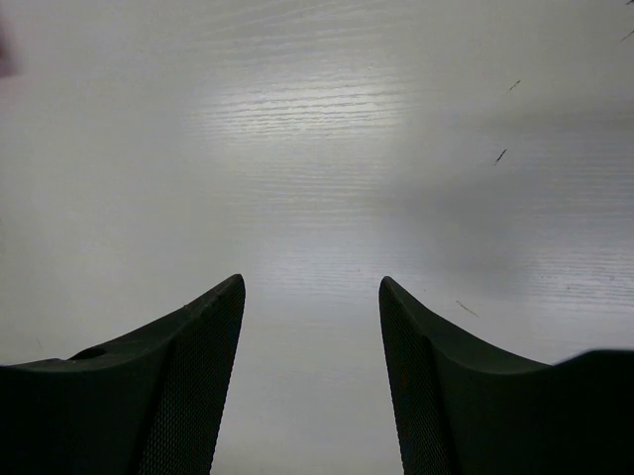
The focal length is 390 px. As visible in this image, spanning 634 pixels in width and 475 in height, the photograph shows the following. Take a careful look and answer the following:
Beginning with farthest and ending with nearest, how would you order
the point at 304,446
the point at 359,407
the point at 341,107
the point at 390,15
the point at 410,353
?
the point at 304,446
the point at 359,407
the point at 341,107
the point at 390,15
the point at 410,353

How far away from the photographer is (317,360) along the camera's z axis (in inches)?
11.81

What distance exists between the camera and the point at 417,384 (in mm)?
86

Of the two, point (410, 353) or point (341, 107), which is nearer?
point (410, 353)

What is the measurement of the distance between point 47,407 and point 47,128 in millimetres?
330

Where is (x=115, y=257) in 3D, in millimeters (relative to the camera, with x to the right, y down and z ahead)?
(-179, 20, 328)

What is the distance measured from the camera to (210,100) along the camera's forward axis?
0.828 ft

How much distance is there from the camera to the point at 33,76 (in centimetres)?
28.9

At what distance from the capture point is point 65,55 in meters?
0.274

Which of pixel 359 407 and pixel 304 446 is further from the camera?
pixel 304 446

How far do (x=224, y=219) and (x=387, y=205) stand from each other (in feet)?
0.389

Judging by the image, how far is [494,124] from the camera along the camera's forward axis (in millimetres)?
208

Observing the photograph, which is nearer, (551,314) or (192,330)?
(192,330)

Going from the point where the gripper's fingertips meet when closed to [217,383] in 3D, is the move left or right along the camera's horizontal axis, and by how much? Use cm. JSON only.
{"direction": "left", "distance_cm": 2.6}

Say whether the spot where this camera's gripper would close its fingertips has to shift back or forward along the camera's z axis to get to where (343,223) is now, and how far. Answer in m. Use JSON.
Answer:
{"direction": "forward", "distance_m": 0.105}

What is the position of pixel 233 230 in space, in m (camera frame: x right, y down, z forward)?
(-0.067, -0.003, 0.282)

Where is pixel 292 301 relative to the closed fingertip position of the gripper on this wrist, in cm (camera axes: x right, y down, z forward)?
(-1.9, 3.0, 13.8)

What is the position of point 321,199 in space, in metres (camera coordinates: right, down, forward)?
(-0.003, -0.023, 0.253)

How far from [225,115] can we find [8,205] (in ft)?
0.807

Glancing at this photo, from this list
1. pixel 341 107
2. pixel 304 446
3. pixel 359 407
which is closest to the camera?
pixel 341 107

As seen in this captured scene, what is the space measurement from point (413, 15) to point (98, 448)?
0.724 feet

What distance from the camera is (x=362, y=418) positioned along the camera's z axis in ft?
1.005

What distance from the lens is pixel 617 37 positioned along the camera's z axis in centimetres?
18.0

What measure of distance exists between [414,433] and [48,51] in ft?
1.120

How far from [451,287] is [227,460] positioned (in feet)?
0.952

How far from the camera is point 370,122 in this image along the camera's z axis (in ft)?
0.744

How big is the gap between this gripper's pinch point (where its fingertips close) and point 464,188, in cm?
12.2
